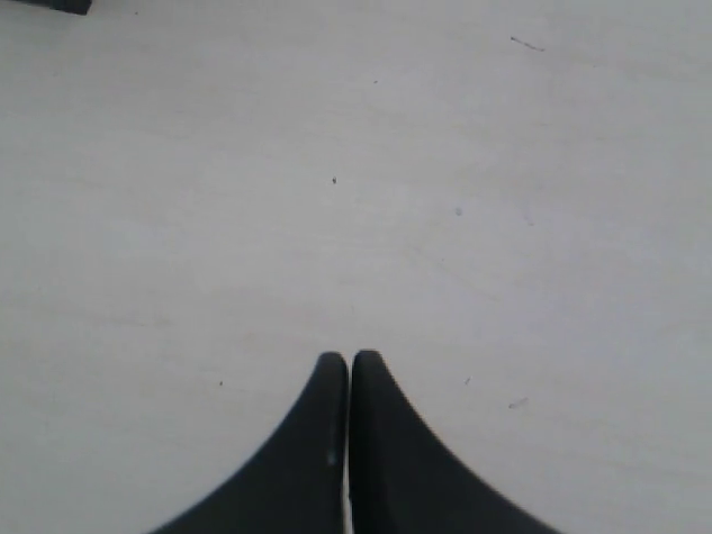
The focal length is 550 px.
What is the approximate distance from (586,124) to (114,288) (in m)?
0.29

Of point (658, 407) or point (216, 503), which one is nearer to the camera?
point (216, 503)

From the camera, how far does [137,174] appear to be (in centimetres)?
34.3

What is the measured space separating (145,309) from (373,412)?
10.20 inches

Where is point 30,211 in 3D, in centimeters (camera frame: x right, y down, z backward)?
(-20.0, -3.4, -34.3)

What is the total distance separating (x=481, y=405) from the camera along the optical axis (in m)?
0.29

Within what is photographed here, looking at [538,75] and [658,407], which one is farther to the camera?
[538,75]

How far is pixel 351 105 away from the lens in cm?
34.4

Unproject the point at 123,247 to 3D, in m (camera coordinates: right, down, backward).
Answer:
(-0.138, -0.012, -0.331)

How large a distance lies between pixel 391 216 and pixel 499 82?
10.9 centimetres

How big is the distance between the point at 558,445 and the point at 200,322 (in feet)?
0.65

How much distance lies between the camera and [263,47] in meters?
0.36

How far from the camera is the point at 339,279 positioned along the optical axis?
0.31m

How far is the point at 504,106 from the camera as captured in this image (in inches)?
13.14

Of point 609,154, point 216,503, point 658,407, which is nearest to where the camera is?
point 216,503

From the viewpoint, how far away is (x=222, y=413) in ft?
0.98

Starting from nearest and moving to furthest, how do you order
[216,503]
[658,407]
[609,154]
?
[216,503] → [658,407] → [609,154]

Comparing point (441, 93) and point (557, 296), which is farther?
point (441, 93)

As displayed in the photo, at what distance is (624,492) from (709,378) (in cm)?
7.2

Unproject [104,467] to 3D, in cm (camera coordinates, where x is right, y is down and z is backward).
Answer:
(-13.2, 10.5, -29.8)

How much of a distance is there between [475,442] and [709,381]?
0.395ft

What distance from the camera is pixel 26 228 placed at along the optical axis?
0.34 meters

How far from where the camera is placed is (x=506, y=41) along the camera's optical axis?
346 millimetres
